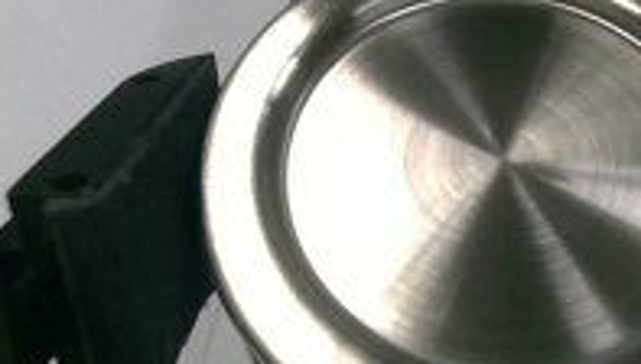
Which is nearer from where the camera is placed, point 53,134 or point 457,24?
point 457,24

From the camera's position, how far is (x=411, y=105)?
8.8 centimetres

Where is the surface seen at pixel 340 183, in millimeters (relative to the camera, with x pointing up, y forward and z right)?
(0, 85, 3)

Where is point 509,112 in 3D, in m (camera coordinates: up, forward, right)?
(0.009, 0.085, 0.023)

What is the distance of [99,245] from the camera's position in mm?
76

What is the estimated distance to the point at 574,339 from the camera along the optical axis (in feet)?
0.24

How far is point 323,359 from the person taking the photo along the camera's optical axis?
7.5cm

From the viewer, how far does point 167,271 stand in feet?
0.29

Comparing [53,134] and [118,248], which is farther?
[53,134]

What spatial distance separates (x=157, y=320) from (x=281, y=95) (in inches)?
1.19

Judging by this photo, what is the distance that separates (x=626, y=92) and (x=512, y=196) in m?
0.02

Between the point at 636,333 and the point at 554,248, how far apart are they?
0.50 inches

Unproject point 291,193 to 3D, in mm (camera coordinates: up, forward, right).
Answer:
(-1, 85, -3)

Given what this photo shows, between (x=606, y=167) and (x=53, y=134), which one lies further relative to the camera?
(x=53, y=134)

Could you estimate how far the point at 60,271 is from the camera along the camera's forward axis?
0.08 metres

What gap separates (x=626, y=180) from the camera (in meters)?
0.08

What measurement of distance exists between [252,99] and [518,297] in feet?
0.13

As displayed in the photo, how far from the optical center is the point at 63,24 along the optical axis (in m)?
0.32

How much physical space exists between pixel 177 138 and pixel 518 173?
0.138 ft

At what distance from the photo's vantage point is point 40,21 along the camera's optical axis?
327 mm

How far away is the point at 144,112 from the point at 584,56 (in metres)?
0.06
